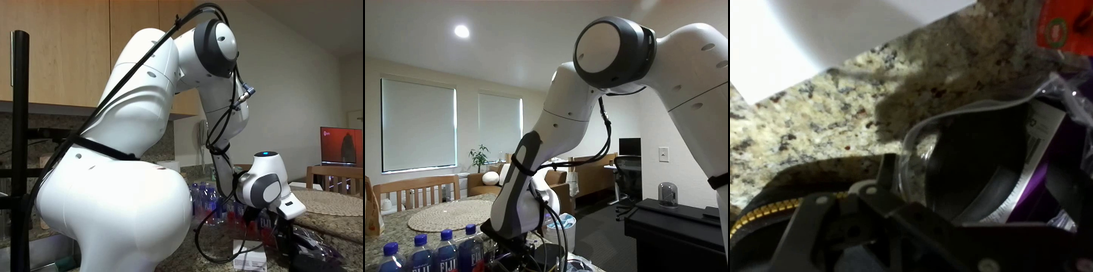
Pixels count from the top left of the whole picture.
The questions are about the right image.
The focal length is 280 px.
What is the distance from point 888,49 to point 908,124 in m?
0.049

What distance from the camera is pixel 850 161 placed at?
181mm

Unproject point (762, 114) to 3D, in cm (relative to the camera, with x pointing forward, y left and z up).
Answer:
(15.3, 8.0, 1.2)

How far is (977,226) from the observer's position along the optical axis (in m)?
0.096

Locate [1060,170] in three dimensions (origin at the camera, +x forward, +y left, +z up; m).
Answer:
(0.141, -0.077, -0.018)

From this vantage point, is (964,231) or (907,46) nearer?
(964,231)

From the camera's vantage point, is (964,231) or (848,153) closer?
(964,231)

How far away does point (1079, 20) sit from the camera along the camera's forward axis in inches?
5.31

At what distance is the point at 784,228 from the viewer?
0.140 m

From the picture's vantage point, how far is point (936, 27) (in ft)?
0.527

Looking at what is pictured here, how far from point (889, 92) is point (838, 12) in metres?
0.072

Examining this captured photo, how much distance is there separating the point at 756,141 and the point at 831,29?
0.294 feet

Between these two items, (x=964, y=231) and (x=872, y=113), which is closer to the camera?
(x=964, y=231)

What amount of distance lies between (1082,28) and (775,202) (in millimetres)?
178

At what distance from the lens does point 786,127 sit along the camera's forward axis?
159 millimetres

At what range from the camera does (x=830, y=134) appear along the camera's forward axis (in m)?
0.169

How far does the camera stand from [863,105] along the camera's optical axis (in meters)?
0.167
